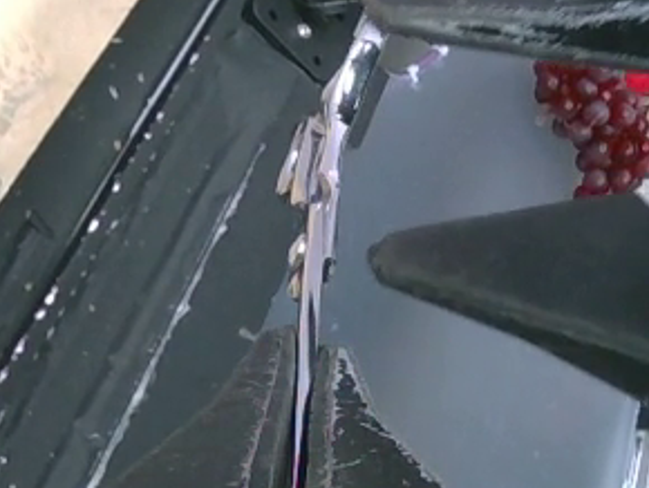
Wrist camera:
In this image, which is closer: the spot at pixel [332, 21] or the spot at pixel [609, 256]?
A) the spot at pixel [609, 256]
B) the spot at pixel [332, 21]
A) the spot at pixel [609, 256]

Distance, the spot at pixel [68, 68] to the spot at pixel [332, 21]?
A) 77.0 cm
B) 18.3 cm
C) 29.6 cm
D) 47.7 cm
B) 18.3 cm

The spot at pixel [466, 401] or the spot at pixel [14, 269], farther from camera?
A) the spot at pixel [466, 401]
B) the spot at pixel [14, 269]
A) the spot at pixel [466, 401]

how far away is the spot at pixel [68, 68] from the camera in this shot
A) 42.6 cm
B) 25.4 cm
A) 42.6 cm

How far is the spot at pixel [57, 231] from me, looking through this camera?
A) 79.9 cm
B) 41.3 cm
B) 41.3 cm

